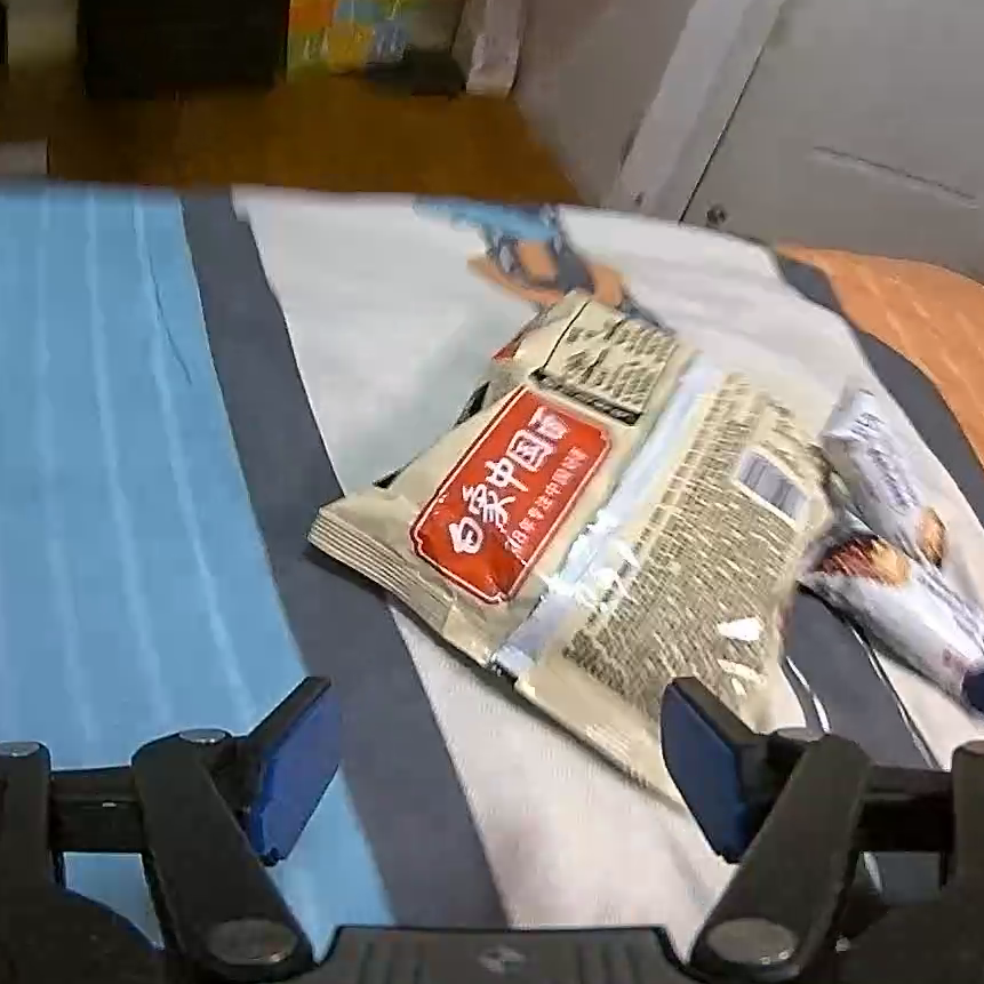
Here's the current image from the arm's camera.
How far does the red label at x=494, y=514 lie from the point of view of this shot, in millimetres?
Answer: 261 mm
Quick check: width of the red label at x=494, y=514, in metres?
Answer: 0.037 m
